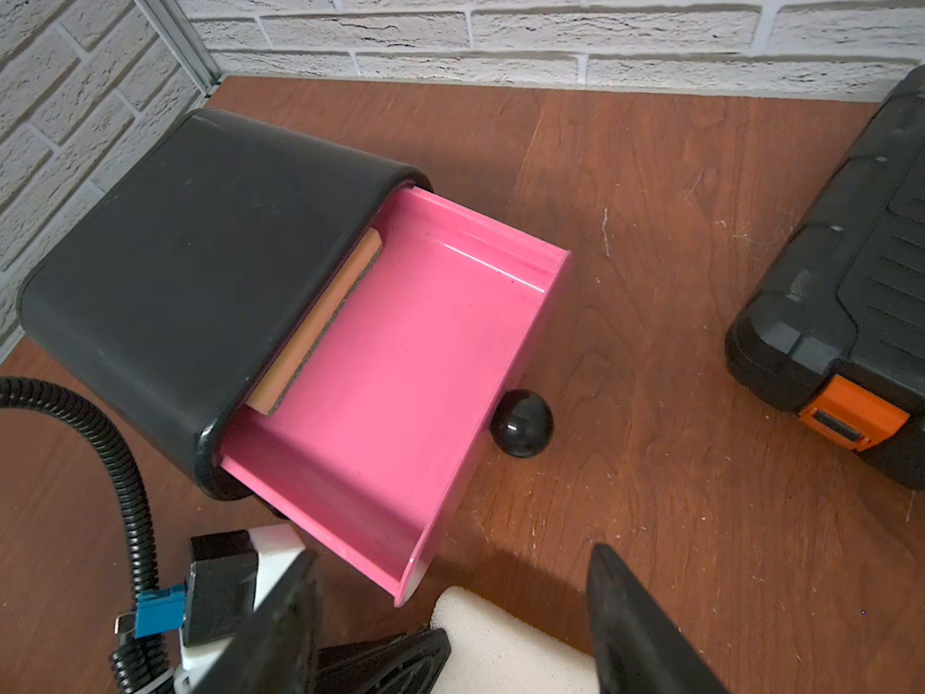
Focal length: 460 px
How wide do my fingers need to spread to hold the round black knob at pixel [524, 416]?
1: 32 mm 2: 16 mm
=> 1
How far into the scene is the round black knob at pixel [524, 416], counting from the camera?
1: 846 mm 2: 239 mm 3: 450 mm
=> 2
